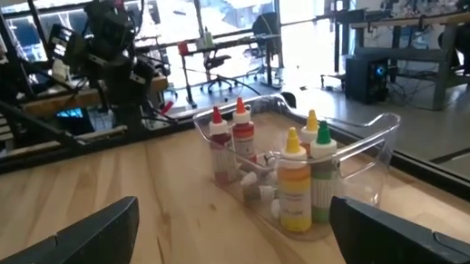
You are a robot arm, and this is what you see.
Please estimate the fingertips' distance from the red-labelled bottle seen at column 221, row 140. Give it in metres. A rough figure will do. Number only.
0.35
Please estimate the fingertips' distance from the green cap seen at column 322, row 140. Give it in metres. A rough figure will do. Number only.
0.25
Please estimate the fingertips' distance from the white cap seen at column 242, row 118. Give it in metres. A rough figure will do. Number only.
0.37
